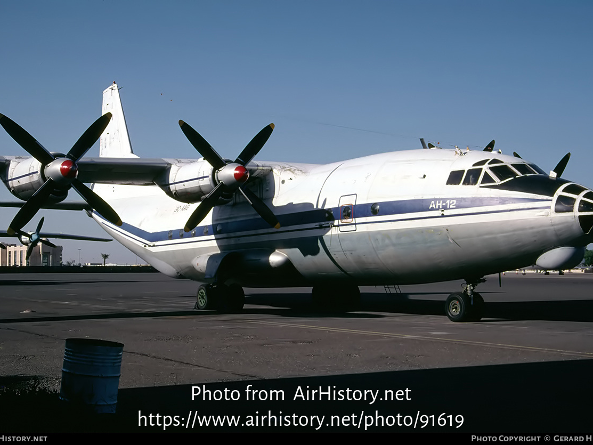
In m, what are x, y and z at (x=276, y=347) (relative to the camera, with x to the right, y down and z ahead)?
(-0.37, 2.31, 11.30)

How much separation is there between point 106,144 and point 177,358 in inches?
937

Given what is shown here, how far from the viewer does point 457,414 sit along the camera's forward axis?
6.10 meters

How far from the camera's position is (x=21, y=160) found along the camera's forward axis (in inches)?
754

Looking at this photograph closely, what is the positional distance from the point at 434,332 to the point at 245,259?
319 inches

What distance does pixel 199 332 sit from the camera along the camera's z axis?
1385 centimetres

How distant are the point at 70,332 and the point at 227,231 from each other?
8.31 metres

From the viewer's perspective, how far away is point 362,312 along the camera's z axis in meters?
19.8

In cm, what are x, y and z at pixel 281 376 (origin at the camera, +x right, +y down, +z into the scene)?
(-21, 211, 833)

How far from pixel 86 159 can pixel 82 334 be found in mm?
7832

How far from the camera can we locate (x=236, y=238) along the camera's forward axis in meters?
21.0

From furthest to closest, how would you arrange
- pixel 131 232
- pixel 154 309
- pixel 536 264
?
pixel 131 232, pixel 154 309, pixel 536 264

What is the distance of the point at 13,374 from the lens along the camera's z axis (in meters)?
8.42

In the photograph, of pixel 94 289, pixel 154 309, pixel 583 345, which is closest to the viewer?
pixel 583 345

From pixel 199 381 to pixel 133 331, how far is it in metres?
6.48

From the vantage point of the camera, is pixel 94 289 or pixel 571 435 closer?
pixel 571 435

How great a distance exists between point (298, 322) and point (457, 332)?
14.8ft

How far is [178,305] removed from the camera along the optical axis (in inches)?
948

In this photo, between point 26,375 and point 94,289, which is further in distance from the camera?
point 94,289

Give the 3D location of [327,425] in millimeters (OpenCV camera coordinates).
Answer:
(298, 1953, 5869)

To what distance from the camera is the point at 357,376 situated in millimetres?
8283

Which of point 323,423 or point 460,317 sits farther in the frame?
point 460,317

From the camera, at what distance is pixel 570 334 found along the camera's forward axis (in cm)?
1317
